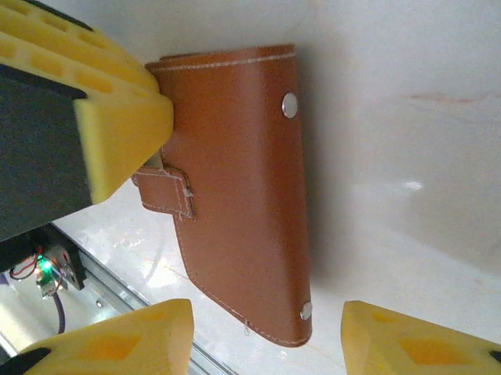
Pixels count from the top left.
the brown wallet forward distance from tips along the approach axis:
3.2 cm.
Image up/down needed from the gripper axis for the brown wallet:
Up.
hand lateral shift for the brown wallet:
1.3 cm left.
